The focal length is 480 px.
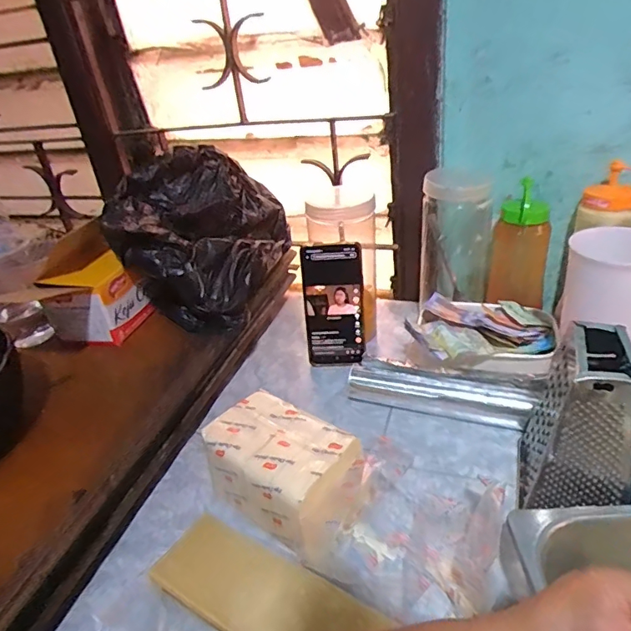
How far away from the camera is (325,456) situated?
0.426m

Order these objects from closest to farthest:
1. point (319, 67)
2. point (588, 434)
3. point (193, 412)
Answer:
point (588, 434), point (193, 412), point (319, 67)

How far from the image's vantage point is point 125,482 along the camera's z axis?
1.479 feet

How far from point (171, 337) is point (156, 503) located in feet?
0.697

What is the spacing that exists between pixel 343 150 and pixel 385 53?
0.147 meters

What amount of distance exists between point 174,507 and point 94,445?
0.325 ft

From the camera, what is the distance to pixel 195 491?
498 mm

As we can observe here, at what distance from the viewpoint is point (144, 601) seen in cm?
40.1

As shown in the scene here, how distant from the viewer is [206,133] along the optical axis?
79.4 cm

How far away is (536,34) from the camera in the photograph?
549 millimetres

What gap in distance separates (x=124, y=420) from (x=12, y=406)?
10.3 centimetres

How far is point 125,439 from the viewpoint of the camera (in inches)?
18.56

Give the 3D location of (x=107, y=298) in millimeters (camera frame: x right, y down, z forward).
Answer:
(-256, -21, 595)

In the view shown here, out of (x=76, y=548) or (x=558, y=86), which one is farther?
(x=558, y=86)

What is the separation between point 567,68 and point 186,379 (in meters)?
0.567

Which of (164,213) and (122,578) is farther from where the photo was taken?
(164,213)

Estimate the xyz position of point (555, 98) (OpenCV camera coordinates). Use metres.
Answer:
(0.288, -0.260, 0.581)

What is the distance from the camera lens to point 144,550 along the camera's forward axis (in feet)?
1.463

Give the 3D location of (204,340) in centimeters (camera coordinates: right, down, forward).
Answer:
(-13.6, 3.0, 59.6)

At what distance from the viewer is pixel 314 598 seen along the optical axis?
382 millimetres

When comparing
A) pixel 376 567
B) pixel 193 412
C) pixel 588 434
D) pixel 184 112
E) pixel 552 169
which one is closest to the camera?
pixel 588 434

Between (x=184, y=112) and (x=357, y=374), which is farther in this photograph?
(x=184, y=112)

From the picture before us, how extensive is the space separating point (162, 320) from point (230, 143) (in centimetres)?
35.3
